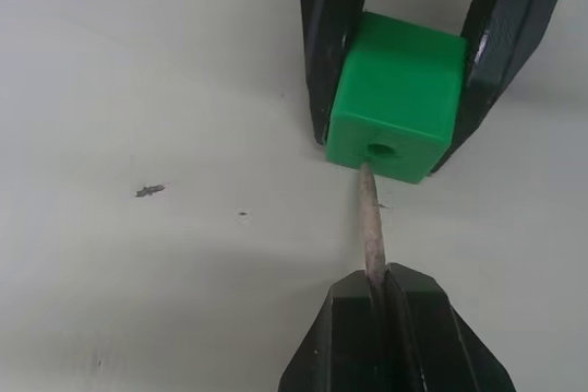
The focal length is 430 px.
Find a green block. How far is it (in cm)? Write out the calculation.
Position in the image: (398, 91)
Endpoints: (378, 174), (417, 26)
Size in pixels = sqrt((417 - 378)**2 + (174 - 26)**2) = 153 px
Physical size ~ 3.8 cm
Depth = focal length * physical size / size in pixels = 430 * 3.8 / 153 = 10.7 cm
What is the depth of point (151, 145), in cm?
12.1
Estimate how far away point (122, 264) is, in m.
0.112
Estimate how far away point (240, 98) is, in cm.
12.7
